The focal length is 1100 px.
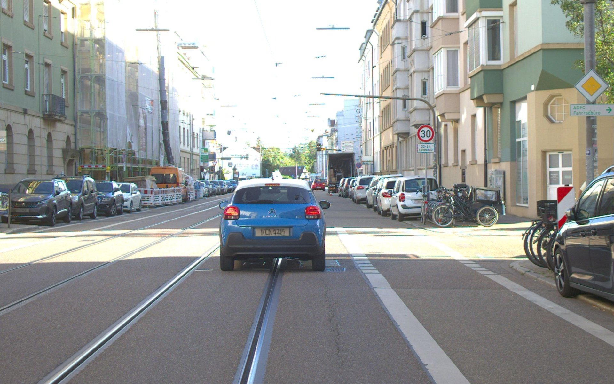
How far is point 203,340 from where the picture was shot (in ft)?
33.5

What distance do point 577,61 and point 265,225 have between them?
1889 centimetres

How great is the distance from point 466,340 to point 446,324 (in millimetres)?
1146

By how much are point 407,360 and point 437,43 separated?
53.6 metres

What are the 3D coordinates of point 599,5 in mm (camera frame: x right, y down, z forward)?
(7838, -4832, 29153)

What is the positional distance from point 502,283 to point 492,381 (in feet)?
25.7

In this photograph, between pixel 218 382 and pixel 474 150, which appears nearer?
pixel 218 382

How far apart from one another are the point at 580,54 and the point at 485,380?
1018 inches

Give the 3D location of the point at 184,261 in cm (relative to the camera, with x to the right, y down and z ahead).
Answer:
(-220, 134, 2000)

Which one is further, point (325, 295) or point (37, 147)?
point (37, 147)

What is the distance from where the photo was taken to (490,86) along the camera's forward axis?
3999cm

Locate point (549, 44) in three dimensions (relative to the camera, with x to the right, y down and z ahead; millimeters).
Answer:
(7423, -4336, 33278)

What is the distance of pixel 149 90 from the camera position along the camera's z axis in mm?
74124

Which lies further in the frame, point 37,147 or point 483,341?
point 37,147

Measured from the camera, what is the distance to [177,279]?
16504 millimetres

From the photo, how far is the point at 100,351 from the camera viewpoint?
9.98 metres

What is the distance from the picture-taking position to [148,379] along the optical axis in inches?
330

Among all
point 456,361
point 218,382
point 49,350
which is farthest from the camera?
point 49,350

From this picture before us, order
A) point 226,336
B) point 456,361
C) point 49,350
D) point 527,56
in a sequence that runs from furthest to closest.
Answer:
1. point 527,56
2. point 226,336
3. point 49,350
4. point 456,361

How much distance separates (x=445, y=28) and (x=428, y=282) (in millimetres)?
37476

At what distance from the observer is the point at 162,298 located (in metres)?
14.0

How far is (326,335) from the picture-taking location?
418 inches

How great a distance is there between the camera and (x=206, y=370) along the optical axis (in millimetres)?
8679
